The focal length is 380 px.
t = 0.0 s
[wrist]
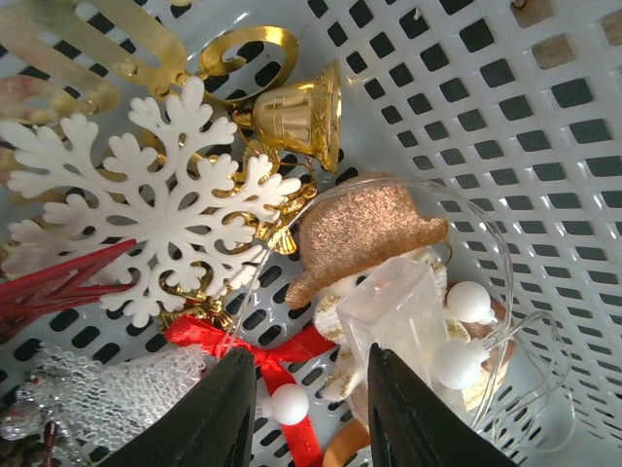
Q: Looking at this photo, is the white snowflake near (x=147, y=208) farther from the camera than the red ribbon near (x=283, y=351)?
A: No.
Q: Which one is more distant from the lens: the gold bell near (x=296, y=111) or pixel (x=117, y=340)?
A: Probably pixel (x=117, y=340).
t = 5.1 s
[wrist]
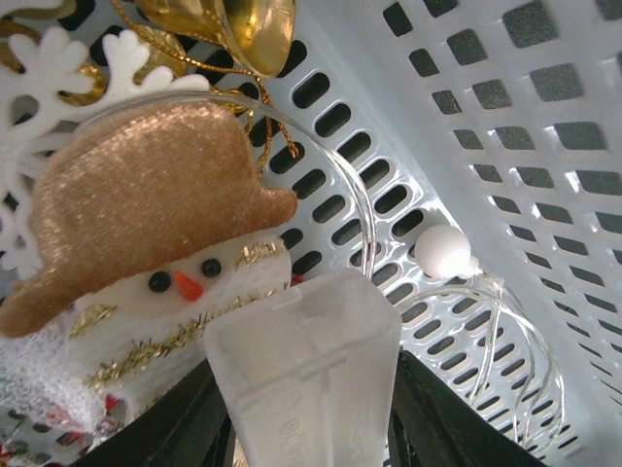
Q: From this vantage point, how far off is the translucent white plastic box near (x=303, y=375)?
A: Somewhere near 76mm.
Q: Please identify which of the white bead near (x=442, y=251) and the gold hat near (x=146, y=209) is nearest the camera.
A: The gold hat is closest.
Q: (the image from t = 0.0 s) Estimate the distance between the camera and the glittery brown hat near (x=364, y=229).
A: 131mm.
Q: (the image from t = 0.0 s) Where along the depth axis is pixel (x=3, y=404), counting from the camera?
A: Its depth is about 134mm.
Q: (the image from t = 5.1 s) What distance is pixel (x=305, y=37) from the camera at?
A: Pixel (x=305, y=37) sits about 93mm away.
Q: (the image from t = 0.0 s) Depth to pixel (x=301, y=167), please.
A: That's 145mm.
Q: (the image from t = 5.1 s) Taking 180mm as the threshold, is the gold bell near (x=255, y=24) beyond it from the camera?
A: No.
